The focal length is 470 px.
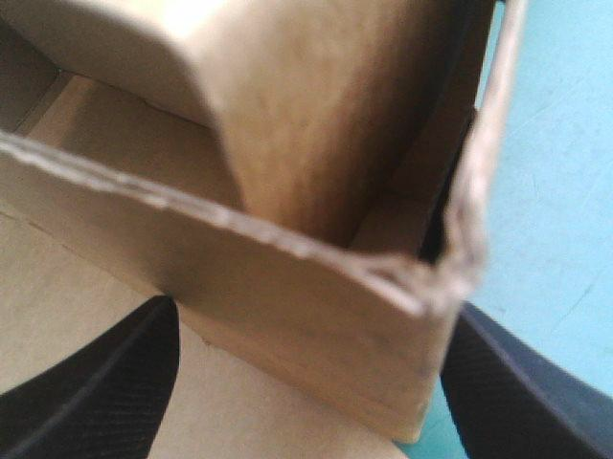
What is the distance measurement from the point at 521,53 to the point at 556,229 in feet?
0.35

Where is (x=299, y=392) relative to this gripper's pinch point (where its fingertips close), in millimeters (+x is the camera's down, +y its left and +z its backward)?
(49, 4, -86)

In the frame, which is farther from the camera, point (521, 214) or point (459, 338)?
point (521, 214)

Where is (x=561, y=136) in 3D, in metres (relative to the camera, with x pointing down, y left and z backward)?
(-0.036, -0.129, -0.241)

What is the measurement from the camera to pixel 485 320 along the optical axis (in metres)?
0.11

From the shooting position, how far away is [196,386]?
0.22 meters

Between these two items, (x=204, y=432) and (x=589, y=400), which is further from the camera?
(x=204, y=432)

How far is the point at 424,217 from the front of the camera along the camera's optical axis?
22.7cm

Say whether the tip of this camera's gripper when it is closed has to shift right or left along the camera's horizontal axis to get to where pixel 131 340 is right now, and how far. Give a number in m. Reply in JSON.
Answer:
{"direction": "left", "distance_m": 0.035}

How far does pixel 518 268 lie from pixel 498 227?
21 mm

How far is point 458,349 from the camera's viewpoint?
11.0 cm

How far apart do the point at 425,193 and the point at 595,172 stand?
0.270 feet

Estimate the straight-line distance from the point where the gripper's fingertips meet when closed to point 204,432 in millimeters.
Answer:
116

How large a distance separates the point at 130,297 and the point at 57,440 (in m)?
0.19

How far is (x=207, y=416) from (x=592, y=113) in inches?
9.36

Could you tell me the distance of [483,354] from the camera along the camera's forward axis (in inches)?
3.82

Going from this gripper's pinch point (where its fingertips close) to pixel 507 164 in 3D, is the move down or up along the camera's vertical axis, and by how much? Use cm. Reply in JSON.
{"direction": "up", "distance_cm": 5.4}

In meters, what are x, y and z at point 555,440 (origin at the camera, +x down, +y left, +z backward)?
(0.035, -0.037, -0.071)

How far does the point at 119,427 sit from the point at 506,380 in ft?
0.23

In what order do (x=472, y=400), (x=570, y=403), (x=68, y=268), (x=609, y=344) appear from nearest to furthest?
(x=570, y=403) < (x=472, y=400) < (x=609, y=344) < (x=68, y=268)

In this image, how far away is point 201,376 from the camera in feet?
0.72

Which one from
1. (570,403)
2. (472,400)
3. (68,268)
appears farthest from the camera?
(68,268)

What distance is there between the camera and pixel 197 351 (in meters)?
0.22

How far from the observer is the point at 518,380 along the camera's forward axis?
0.274 feet

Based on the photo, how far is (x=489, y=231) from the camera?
22.5 centimetres

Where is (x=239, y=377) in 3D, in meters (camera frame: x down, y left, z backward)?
(0.077, 0.030, -0.215)
